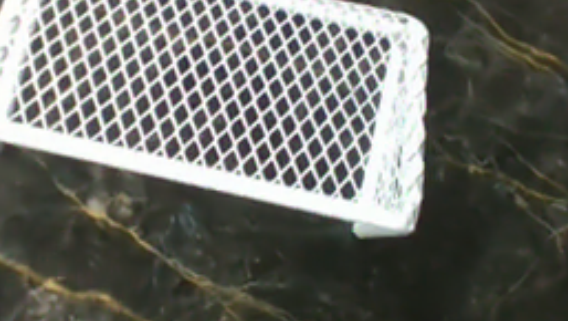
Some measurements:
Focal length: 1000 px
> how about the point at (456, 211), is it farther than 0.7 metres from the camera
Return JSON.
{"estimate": false}
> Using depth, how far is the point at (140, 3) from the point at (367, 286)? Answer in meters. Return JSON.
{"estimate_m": 0.108}
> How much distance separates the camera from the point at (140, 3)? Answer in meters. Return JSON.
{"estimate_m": 0.292}
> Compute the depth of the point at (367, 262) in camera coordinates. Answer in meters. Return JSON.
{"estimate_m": 0.299}
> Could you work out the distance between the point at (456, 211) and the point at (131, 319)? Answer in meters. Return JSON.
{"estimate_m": 0.103}
